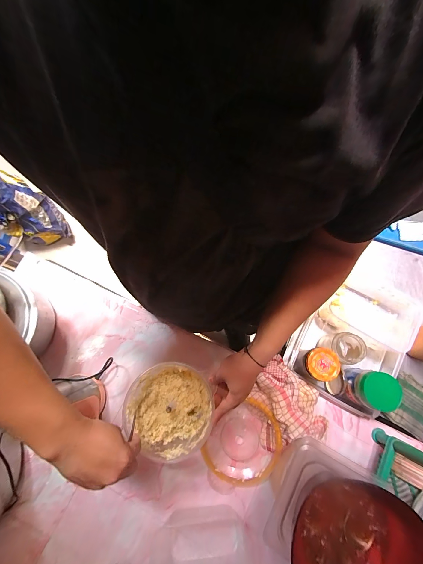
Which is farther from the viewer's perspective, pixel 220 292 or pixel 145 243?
pixel 220 292

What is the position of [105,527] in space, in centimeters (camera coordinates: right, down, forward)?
(-21.9, 50.7, 48.8)

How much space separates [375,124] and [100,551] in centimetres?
78.7

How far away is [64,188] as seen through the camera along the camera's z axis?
0.703ft

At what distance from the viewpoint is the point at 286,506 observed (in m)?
0.380

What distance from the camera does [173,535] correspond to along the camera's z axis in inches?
18.87

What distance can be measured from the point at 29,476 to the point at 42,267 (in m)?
0.489

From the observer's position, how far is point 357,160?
163mm

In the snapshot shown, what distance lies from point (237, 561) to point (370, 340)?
21.04 inches

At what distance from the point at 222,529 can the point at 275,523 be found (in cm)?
18.3

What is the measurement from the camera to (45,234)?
4.618 feet

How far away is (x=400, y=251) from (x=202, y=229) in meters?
0.708

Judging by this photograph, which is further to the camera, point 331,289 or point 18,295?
point 18,295

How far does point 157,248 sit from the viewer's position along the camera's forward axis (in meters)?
0.262

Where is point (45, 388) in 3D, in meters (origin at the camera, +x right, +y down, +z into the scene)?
(-0.202, 0.130, 0.293)

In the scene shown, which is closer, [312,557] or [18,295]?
[312,557]

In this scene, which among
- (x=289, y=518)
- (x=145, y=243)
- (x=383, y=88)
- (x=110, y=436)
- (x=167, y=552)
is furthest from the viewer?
(x=167, y=552)

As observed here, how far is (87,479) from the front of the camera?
31.1cm

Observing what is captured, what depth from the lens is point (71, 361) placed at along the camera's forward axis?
57.9 cm

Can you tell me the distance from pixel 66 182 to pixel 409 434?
787 mm

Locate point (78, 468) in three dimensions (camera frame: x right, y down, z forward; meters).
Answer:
(-0.171, 0.239, 0.305)

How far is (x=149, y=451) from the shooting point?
457 millimetres

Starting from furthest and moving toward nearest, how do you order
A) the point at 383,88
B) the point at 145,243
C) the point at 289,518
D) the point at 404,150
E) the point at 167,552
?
the point at 167,552, the point at 289,518, the point at 145,243, the point at 404,150, the point at 383,88
